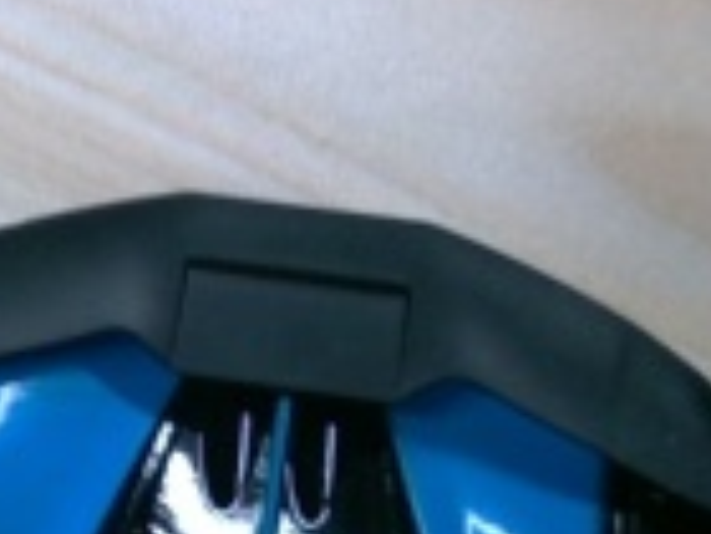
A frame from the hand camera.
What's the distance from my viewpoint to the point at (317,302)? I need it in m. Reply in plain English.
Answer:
Estimated at 0.078 meters.
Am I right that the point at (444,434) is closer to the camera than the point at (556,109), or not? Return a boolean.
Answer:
True
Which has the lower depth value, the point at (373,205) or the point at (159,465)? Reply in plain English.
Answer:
The point at (159,465) is nearer the lens.
